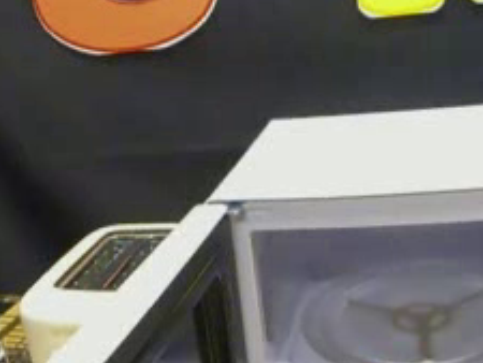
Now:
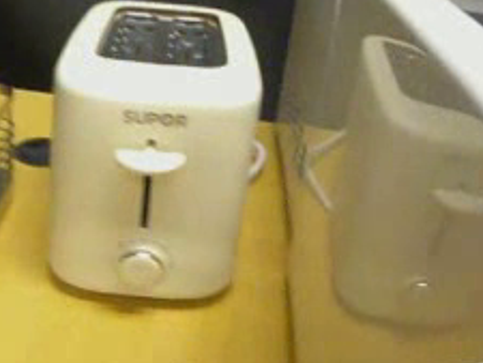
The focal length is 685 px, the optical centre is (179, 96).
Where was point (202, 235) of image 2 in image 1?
out of view
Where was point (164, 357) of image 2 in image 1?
out of view
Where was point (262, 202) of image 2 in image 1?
out of view
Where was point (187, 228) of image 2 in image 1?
out of view
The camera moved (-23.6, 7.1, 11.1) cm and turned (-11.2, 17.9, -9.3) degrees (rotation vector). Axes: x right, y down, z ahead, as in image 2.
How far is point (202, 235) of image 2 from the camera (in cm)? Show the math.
Same point in image 1: out of view, so can't triangulate
Depth ≈ 38.6 cm
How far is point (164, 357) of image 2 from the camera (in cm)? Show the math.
Same point in image 1: out of view, so can't triangulate
Depth ≈ 35.5 cm
